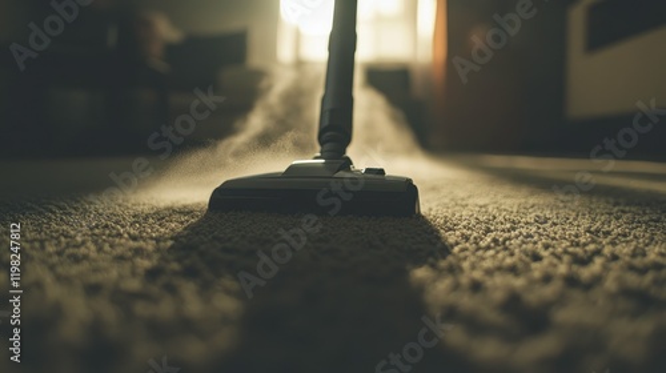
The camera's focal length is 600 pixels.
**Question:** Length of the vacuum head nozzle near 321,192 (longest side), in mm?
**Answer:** 260 mm

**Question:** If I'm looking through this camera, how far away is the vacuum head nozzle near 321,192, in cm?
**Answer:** 75.8 cm

